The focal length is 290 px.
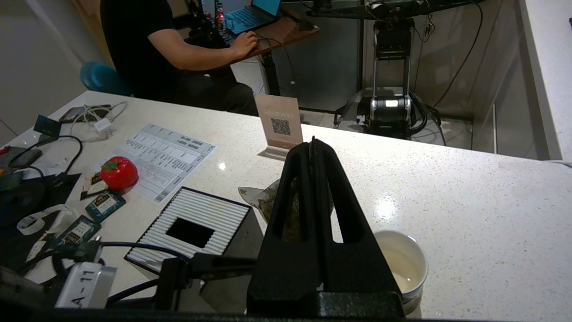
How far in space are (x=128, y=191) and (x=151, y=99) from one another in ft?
2.729

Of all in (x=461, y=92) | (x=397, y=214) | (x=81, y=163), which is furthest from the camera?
(x=461, y=92)

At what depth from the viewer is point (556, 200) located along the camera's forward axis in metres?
0.503

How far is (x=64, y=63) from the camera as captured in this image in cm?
209.4

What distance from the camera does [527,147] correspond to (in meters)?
0.810

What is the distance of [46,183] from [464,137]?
2014mm

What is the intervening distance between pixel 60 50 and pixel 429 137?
101.77 inches

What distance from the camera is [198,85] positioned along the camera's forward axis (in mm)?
1358

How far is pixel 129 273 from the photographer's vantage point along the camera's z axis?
527 millimetres

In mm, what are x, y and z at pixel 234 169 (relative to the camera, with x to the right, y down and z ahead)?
(-129, 13, 695)

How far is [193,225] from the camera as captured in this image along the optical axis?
412 mm

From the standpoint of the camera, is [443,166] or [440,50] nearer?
[443,166]

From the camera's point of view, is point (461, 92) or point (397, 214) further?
point (461, 92)

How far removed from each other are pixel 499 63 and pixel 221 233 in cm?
158.1

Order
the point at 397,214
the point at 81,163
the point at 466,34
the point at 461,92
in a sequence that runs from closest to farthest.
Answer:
1. the point at 397,214
2. the point at 81,163
3. the point at 466,34
4. the point at 461,92

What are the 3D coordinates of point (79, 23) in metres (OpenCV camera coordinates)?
(-1.612, -1.091, 2.184)

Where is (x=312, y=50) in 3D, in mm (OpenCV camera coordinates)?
(150, -704, 1772)

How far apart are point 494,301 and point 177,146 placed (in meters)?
0.762

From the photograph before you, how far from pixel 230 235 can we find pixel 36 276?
1.540 feet

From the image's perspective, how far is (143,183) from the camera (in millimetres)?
713

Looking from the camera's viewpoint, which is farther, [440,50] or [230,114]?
[440,50]

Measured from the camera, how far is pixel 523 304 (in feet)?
1.319

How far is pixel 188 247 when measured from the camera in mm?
385
